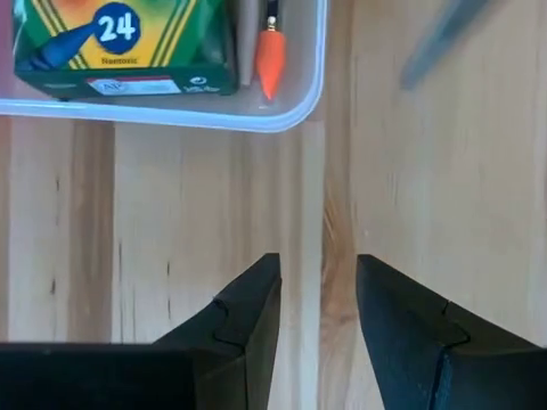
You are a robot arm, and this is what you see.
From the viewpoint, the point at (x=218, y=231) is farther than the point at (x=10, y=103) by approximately 0.03 meters.
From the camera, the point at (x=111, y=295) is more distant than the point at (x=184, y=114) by 0.03 meters.
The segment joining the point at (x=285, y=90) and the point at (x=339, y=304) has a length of 0.09 meters.
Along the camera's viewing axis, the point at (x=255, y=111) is 0.15 meters out.
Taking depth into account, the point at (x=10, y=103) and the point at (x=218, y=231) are 0.08 meters apart.
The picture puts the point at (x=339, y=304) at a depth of 0.16 meters.
